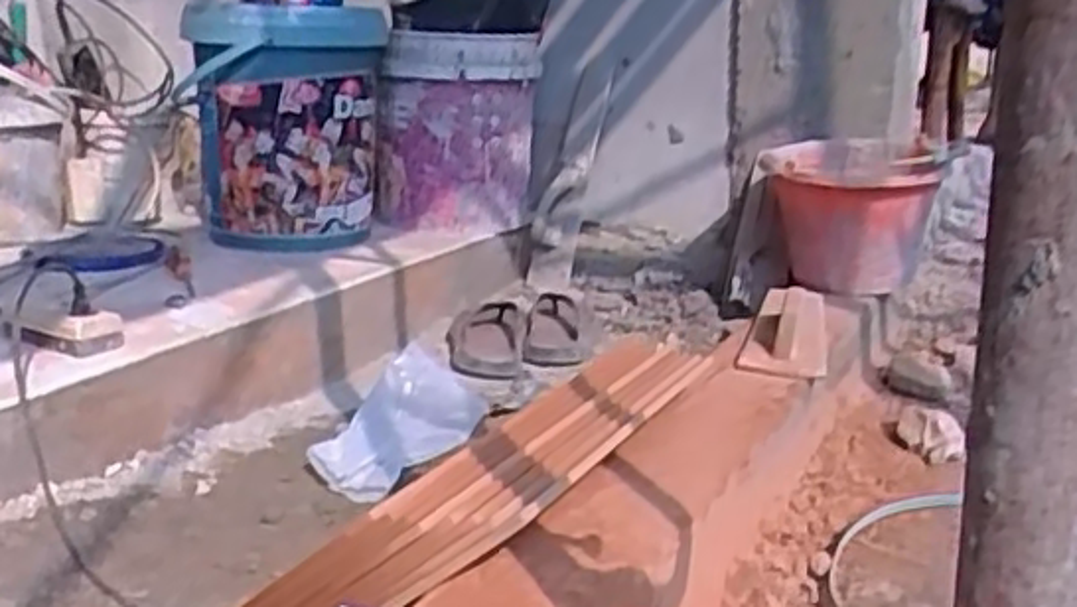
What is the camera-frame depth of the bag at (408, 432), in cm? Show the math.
Edges: (455, 373), (340, 494)
True span parallel to the image plane ≈ 19.7 cm
Apparent span = √((455 - 340)² + (494 - 373)²) = 167 px
Focal length ≈ 1140 px
Depth = focal length × true span / apparent span = 1140 × 19.7 / 167 = 134.5 cm
